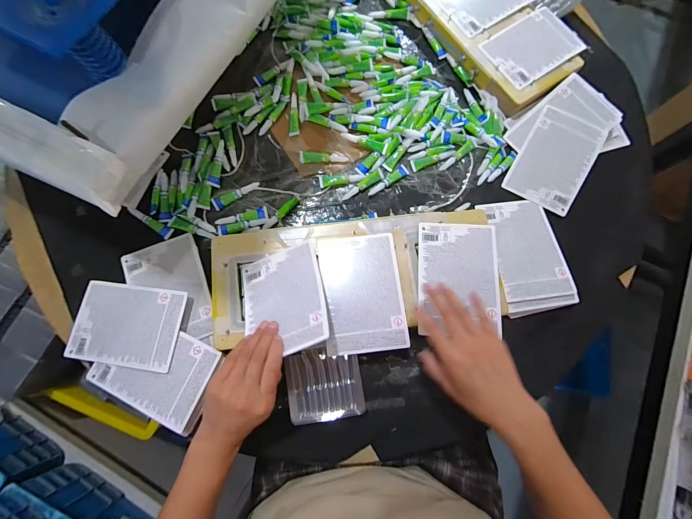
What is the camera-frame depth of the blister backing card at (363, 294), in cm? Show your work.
Edges: (356, 236), (369, 353)
Real size parallel to the image plane ≈ 17.0 cm
Size in pixels = √((369 - 356)² + (353 - 236)²) = 118 px
Focal length ≈ 310 px
Depth = focal length × real size / size in pixels = 310 × 17.0 / 118 = 44.7 cm
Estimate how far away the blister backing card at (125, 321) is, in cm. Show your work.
Edges: (76, 317), (178, 333)
Real size parallel to the image plane ≈ 15.5 cm
Size in pixels = √((178 - 76)² + (333 - 317)²) = 103 px
Depth = focal length × real size / size in pixels = 310 × 15.5 / 103 = 46.7 cm
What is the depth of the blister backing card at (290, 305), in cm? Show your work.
Edges: (287, 247), (286, 356)
Real size parallel to the image plane ≈ 14.2 cm
Size in pixels = √((287 - 286)² + (356 - 247)²) = 109 px
Depth = focal length × real size / size in pixels = 310 × 14.2 / 109 = 40.4 cm
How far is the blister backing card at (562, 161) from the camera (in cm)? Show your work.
Edges: (576, 116), (531, 202)
Real size parallel to the image plane ≈ 17.0 cm
Size in pixels = √((576 - 531)² + (202 - 116)²) = 97 px
Depth = focal length × real size / size in pixels = 310 × 17.0 / 97 = 54.3 cm
